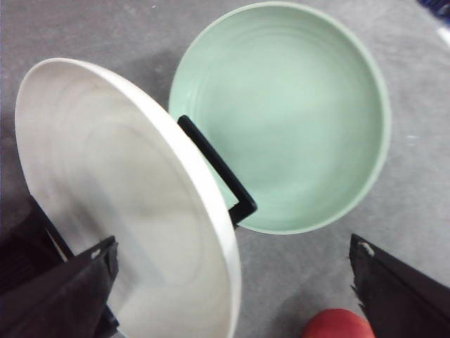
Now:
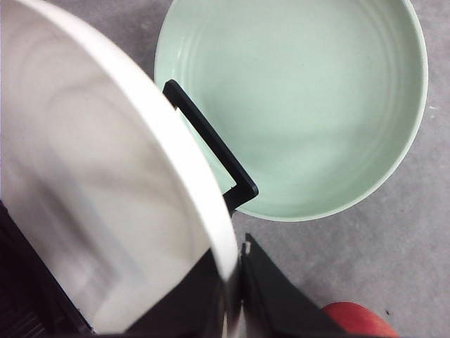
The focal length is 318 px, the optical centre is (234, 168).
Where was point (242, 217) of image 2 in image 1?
[244, 233]
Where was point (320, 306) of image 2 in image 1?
[313, 314]
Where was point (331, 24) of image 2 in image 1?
[313, 71]
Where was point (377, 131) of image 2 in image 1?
[354, 155]
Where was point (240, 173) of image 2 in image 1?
[241, 191]
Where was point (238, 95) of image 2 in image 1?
[238, 127]
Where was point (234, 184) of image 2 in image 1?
[237, 201]
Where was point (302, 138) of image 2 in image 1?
[293, 162]
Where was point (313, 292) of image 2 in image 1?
[308, 302]
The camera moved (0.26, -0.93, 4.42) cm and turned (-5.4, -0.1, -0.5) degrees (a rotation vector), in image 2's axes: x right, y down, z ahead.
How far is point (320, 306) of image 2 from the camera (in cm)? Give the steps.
In image 1: (313, 314)
Lens distortion: small
With the camera's turn undone = (313, 314) rotated by (5.4, 0.1, 0.5) degrees = (310, 280)
Shift in y = 280 - 306 = -26 px
Pixels from centre = 280 - 168 = 112 px
Depth = (focal length * move down - pixels from centre * move ahead) / shift = (318 * (-0.93) - 112 * 4.42) / (-26) = (-295.74 - 495.04) / (-26) = -790.78 / (-26) = 30.4 cm
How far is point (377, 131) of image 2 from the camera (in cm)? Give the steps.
In image 1: (354, 155)
Lens distortion: small
With the camera's turn undone = (354, 155) rotated by (5.4, 0.1, 0.5) degrees = (356, 126)
Shift in x = 356 - 377 = -21 px
Pixels from centre = 356 - 234 = 122 px
Depth = (focal length * move right - pixels from centre * move ahead) / shift = (318 * 0.26 - 122 * 4.42) / (-21) = (82.68 - 539.24) / (-21) = -456.56 / (-21) = 21.7 cm
